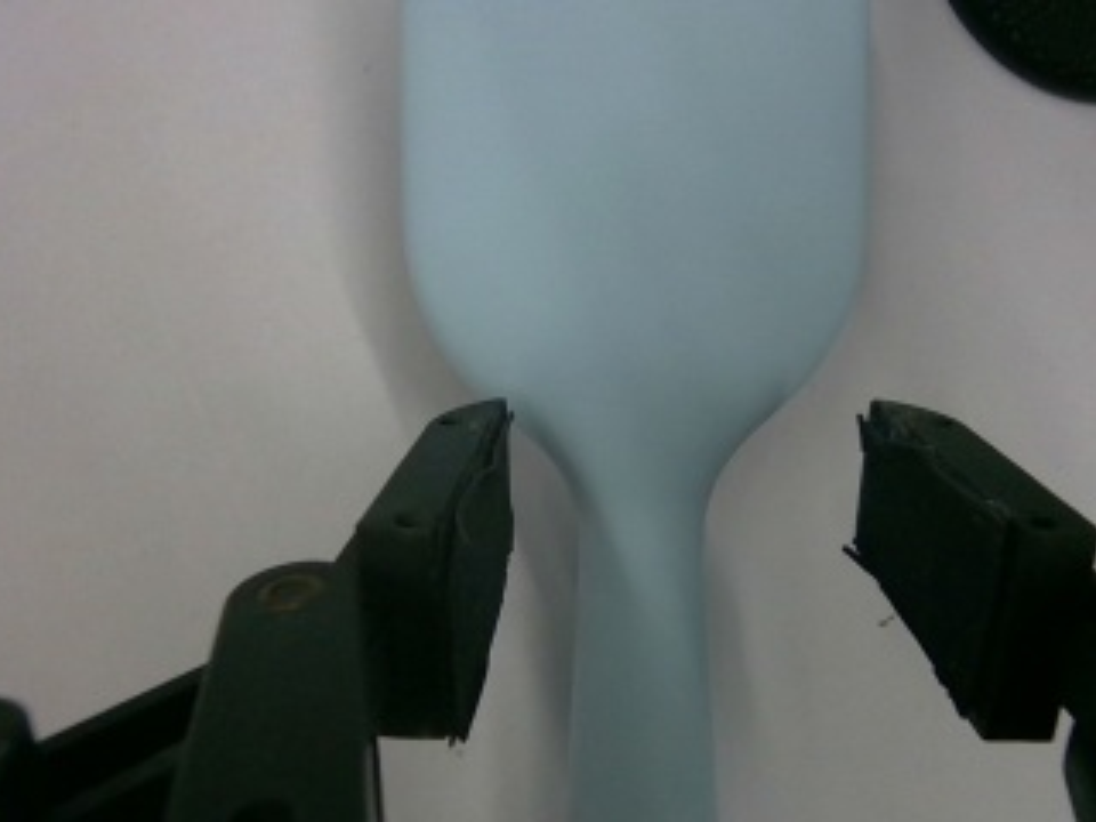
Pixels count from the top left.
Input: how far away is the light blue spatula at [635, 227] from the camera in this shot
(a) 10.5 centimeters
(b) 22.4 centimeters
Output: (a) 10.5 centimeters
